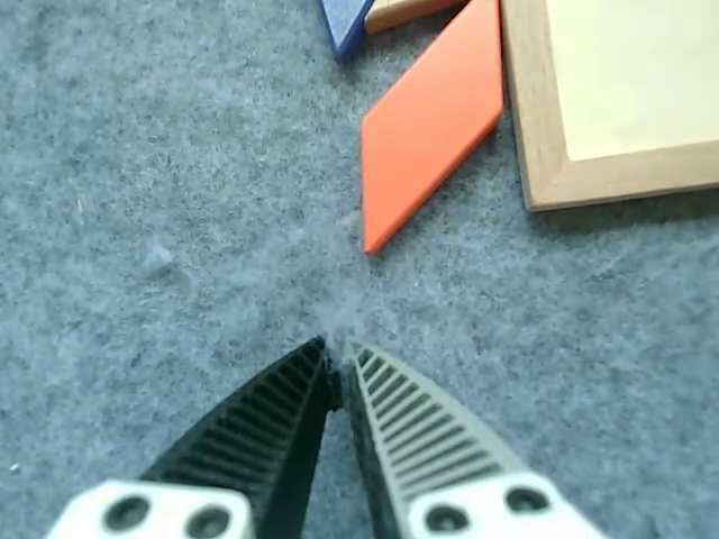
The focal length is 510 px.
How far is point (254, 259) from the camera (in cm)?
14.0
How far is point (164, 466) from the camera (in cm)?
8.3
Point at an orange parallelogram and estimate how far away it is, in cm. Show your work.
Position in the image: (443, 107)
Edges: (391, 88), (465, 157)
Size in pixels = √((465 − 391)² + (157 − 88)²) = 101 px
Real size ≈ 2.6 cm
Distance = focal length × real size ÷ size in pixels = 510 × 2.6 ÷ 101 = 13.1 cm
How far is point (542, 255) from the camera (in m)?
0.130
